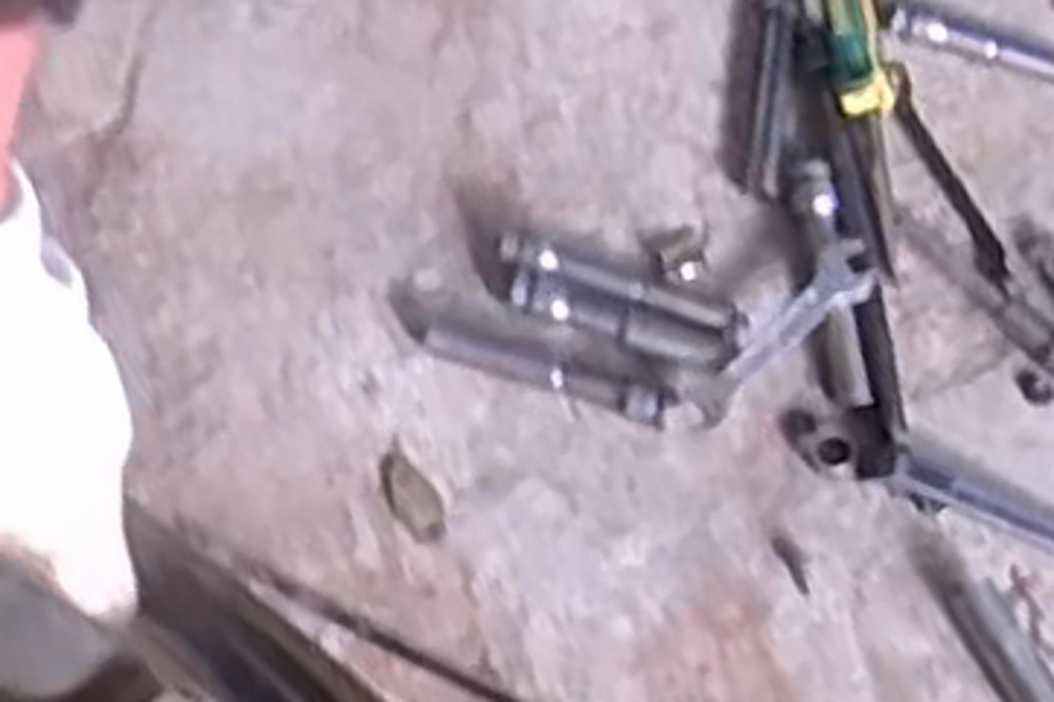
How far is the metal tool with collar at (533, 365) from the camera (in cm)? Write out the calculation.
Edge pixels: (391, 306), (679, 401)
Real span ~ 14.9 cm
Span in the image = sqrt((679 - 391)**2 + (401 - 306)**2) = 303 px
Focal length ~ 1880 px
Depth = focal length * real span / span in the image = 1880 * 14.9 / 303 = 92.4 cm
